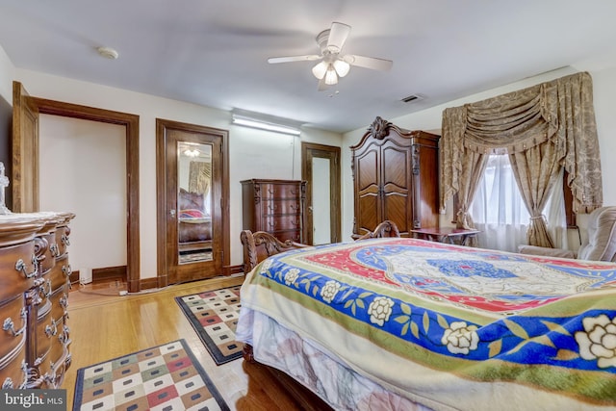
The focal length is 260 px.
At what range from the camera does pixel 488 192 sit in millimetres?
3283

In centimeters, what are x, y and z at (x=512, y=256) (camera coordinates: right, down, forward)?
(127, 32, 164)

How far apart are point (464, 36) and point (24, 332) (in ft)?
10.6

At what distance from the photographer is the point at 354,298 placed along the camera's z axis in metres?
1.06

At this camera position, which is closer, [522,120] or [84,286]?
[522,120]

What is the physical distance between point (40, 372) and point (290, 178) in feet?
12.6

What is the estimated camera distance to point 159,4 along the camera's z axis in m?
1.84

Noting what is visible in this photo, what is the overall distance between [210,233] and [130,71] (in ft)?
7.19

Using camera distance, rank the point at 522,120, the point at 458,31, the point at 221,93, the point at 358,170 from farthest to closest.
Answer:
the point at 358,170
the point at 221,93
the point at 522,120
the point at 458,31

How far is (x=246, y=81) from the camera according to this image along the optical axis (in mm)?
3033

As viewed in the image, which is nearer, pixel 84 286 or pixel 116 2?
pixel 116 2

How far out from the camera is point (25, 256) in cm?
96

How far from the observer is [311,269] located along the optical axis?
1.40 meters

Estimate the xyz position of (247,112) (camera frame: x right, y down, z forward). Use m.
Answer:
(-0.93, -1.45, 4.09)

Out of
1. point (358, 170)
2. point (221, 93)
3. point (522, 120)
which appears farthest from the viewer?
point (358, 170)

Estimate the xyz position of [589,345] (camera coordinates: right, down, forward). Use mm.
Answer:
(622, 308, 583)

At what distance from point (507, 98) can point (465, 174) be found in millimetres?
926

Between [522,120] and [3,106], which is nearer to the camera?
[3,106]

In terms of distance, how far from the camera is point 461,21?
201cm

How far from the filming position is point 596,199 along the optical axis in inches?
97.7

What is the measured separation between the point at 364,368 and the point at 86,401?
5.45 ft

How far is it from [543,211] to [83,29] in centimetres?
456

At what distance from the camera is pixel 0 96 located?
2.24 m
